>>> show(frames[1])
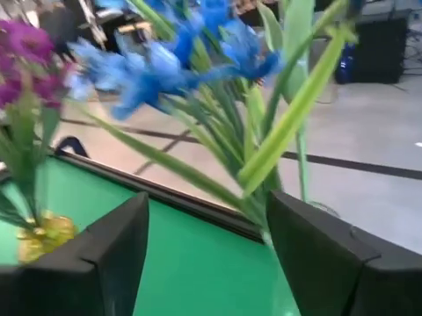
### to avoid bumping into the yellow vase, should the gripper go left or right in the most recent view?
right

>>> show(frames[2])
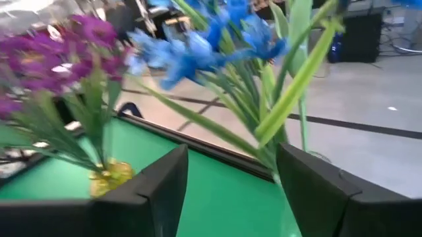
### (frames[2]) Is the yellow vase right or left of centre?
left

